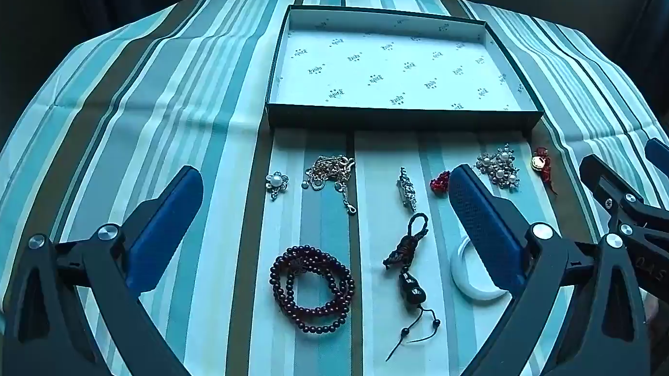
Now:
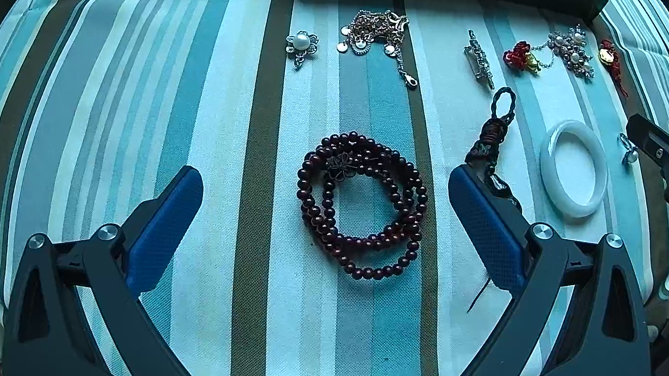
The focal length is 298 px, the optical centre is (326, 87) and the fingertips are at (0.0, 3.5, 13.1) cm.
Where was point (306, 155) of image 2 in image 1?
[276, 258]
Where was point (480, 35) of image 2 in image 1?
[412, 169]
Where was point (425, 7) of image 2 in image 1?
[371, 149]
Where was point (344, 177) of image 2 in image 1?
[300, 272]
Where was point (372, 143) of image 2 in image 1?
[319, 252]
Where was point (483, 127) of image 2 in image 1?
[400, 241]
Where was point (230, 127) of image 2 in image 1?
[227, 242]
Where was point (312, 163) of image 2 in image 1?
[280, 263]
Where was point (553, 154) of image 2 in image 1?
[459, 257]
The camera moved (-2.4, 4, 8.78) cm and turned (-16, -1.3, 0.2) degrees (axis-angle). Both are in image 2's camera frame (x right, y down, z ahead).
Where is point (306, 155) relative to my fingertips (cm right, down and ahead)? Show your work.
Same point in image 1: (276, 258)
Lens distortion: too large to triangulate
Estimated depth: about 14.5 cm
Right of the camera = (x - centre x) * depth / focal length = (306 - 326) * 14.5 / 298 = -1.0 cm
Down from the camera = (y - centre y) * depth / focal length = (155 - 87) * 14.5 / 298 = 3.3 cm
From the fingertips = (right, down, depth) - fingertips = (-1.0, 3.3, 14.5) - (0.0, 3.5, 13.1) = (-1.0, -0.2, 1.4) cm
Between the fingers? maybe
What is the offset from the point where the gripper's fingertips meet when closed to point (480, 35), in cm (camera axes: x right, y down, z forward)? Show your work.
Same point in image 1: (412, 169)
Lens distortion: too large to triangulate
Estimated depth: about 20.3 cm
Right of the camera: about 11.8 cm
Down from the camera: about -4.0 cm
From the fingertips = (right, down, depth) - fingertips = (11.8, -4.0, 20.3) - (0.0, 3.5, 13.1) = (11.8, -7.5, 7.2) cm
Between the fingers? no
